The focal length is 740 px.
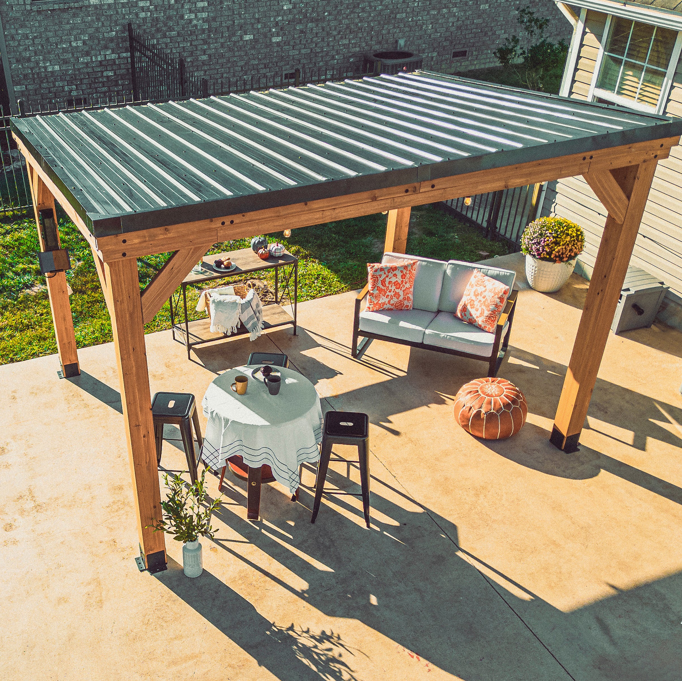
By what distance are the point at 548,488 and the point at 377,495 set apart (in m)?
1.62

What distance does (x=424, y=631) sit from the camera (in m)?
5.49

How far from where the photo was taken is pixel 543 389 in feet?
27.1

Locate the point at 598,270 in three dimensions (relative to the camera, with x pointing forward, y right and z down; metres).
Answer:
(6.68, 2.35, -0.64)

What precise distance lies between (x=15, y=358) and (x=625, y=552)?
6.61 meters

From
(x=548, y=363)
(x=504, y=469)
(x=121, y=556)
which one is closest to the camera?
(x=121, y=556)

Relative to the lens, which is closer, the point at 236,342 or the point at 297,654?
the point at 297,654

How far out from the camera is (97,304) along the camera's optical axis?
946cm

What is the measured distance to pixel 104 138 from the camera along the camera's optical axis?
19.0 feet

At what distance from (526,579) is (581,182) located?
6.34 metres

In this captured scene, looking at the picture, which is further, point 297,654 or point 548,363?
point 548,363

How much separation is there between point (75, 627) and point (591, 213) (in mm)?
8347

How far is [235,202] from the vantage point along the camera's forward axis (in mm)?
4686

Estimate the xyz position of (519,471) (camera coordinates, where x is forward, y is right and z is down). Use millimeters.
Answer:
(7061, 1717, 1261)

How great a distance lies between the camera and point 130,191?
4681 millimetres

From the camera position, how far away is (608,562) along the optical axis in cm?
614

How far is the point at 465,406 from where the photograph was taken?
7.43 m

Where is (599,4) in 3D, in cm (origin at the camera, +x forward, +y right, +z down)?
(881, 311, -405)

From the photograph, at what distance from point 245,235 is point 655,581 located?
4.31 metres

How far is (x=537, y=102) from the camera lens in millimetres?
7017

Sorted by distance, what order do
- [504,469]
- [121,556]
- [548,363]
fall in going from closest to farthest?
[121,556] < [504,469] < [548,363]

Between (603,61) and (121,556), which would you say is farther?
(603,61)

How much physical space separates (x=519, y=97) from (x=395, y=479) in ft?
12.9
